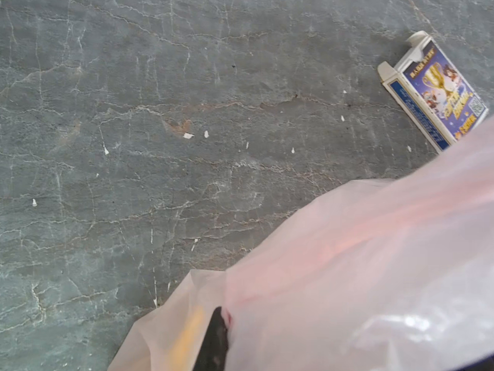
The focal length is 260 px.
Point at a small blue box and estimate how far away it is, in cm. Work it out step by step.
Location: (433, 92)
Opposite edges: (405, 111), (457, 70)
Apparent span = sqrt((457 - 405)^2 + (111 - 70)^2) = 66 px
True span: about 6.3 cm
Distance = focal length * true span / apparent span = 260 * 6.3 / 66 = 24.8 cm
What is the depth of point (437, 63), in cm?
24.1
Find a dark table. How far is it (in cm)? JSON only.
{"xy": [61, 156], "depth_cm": 17.7}
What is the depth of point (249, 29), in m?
0.224
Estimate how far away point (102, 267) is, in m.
0.172
